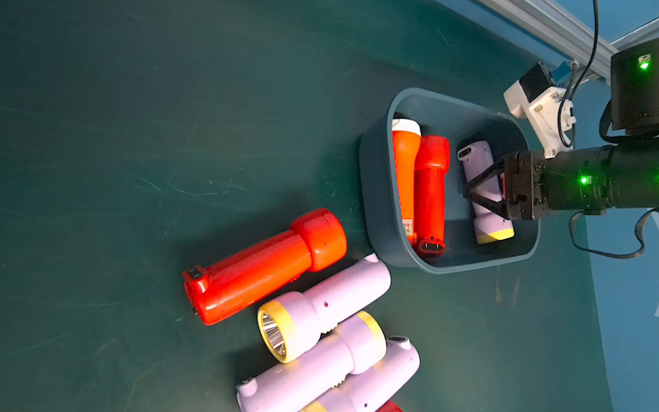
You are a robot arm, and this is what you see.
- larger camera distance the lilac flashlight @ (478, 158) or the blue-grey storage box @ (370, 190): the lilac flashlight
- the spot at pixel (584, 318) depth value: 544 millimetres
- estimated 3D distance, the spot at pixel (358, 18) to the blue-grey storage box @ (370, 190): 188 millimetres
- the lilac flashlight @ (478, 158) to the spot at pixel (533, 265) straight line: 208 millimetres
- depth to the spot at pixel (358, 18): 377 millimetres
- farther one between the spot at pixel (637, 380) and the spot at pixel (266, 120): the spot at pixel (637, 380)
